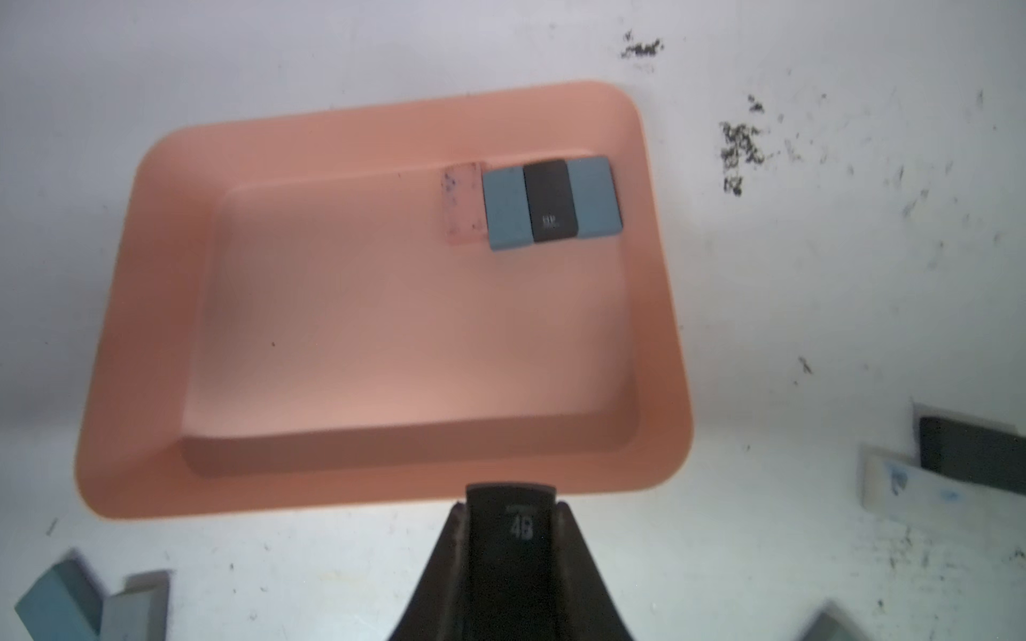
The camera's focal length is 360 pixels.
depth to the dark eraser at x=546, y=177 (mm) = 209
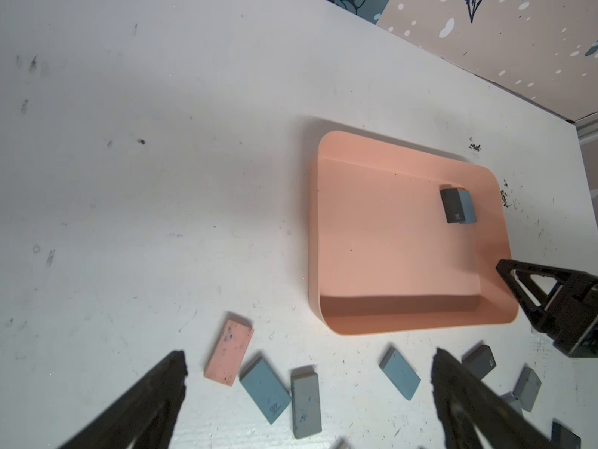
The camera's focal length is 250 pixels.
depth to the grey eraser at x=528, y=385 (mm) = 332
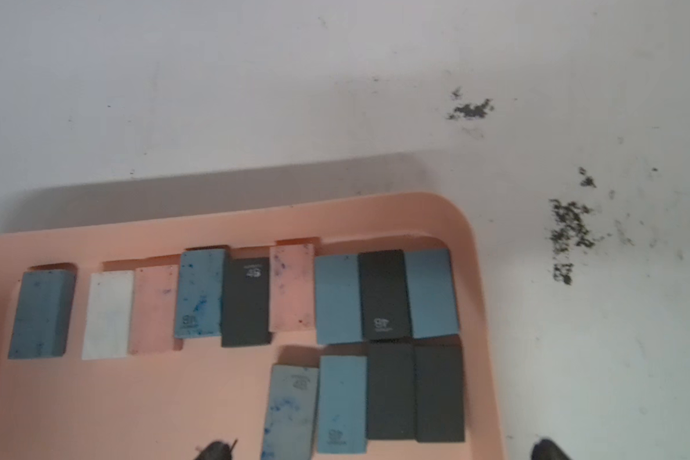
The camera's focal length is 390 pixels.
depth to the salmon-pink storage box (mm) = 206
